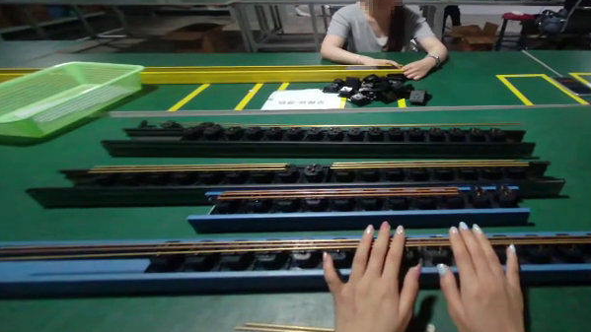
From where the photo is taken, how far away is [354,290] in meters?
0.403

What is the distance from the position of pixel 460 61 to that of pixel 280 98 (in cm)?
73.1

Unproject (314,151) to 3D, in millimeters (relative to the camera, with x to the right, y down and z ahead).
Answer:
(36, -38, 671)

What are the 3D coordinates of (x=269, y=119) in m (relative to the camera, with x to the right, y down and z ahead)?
(-0.069, -0.158, 0.849)

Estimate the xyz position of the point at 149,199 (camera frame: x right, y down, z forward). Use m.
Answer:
(-0.228, 0.059, 0.664)

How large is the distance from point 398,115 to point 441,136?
20.4 centimetres

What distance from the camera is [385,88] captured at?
867 mm

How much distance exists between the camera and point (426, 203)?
1.615ft

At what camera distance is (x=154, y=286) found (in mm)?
518

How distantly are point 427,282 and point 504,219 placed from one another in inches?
6.36

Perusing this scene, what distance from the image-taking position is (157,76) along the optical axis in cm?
113.3

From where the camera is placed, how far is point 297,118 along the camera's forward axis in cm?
83.9

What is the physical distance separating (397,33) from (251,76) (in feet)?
2.238

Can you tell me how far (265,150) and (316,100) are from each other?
0.317 meters

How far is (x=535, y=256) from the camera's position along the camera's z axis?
383 mm

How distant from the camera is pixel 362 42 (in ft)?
4.177

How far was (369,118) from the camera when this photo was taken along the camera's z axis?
781mm
